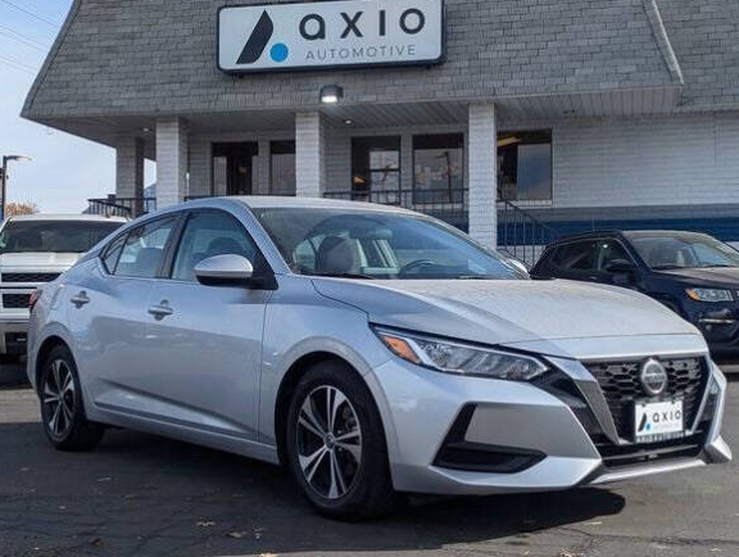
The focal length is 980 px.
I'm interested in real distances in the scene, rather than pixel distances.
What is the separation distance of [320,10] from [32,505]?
13.5 metres

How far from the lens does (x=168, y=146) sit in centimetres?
1880

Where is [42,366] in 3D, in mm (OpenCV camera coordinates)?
(-2358, 634, 7152)

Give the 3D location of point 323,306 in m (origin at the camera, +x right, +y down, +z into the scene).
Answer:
(-0.22, 0.13, 4.81)

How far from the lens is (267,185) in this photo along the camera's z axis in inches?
829

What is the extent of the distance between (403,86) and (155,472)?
39.6 feet

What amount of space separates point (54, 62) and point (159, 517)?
51.4 ft

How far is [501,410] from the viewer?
164 inches

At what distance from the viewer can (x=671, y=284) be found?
33.5 ft

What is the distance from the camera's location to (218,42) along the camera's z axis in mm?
17724

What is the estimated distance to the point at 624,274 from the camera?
10.9m

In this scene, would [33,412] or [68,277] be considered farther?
[33,412]

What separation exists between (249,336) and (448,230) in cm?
168

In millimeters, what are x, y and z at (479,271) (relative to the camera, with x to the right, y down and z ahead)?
(634, -41, 5682)

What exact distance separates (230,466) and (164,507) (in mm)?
1051

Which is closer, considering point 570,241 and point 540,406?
point 540,406

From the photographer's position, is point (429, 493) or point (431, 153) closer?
point (429, 493)

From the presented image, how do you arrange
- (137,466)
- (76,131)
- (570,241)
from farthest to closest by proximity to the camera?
(76,131), (570,241), (137,466)

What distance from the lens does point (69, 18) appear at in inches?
756

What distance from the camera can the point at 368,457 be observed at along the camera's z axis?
14.6ft

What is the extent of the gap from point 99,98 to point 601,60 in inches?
359

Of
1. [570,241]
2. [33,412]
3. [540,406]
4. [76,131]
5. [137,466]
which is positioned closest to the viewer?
[540,406]

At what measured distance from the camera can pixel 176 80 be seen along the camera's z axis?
18163 mm
